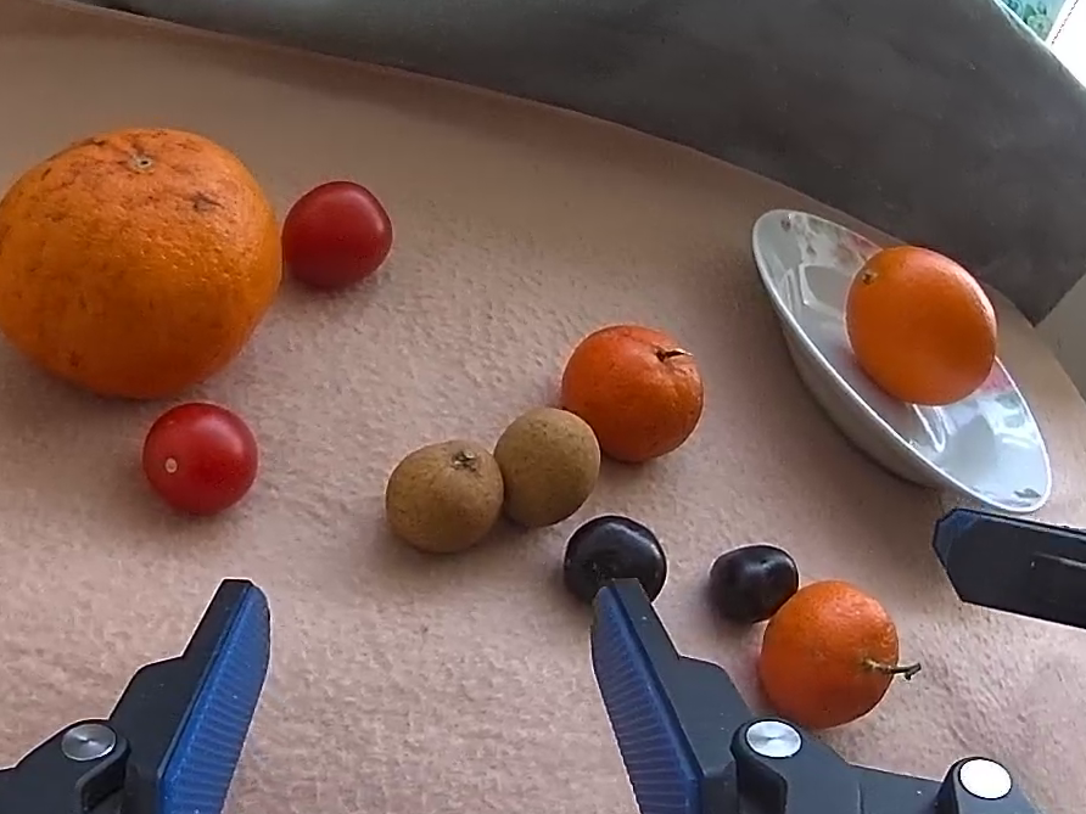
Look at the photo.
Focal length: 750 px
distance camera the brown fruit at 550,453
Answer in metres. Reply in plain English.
The brown fruit at 550,453 is at a depth of 0.171 metres.
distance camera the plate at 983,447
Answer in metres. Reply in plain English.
The plate at 983,447 is at a depth of 0.273 metres.
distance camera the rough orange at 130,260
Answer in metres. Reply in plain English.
The rough orange at 130,260 is at a depth of 0.142 metres.
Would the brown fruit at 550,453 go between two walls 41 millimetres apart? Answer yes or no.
yes
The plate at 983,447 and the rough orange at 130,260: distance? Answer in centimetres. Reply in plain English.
The real-world distance between the plate at 983,447 and the rough orange at 130,260 is approximately 34.2 centimetres.
